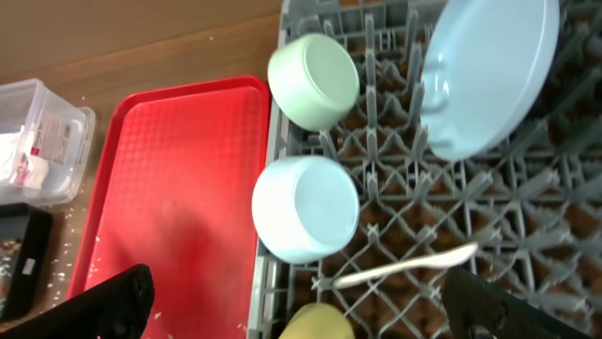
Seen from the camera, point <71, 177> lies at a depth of 527 mm.
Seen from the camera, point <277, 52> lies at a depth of 367 mm.
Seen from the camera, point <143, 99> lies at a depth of 546 mm.
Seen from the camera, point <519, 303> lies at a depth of 68 mm.
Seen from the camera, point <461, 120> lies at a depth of 331 mm.
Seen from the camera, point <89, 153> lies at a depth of 545 mm.
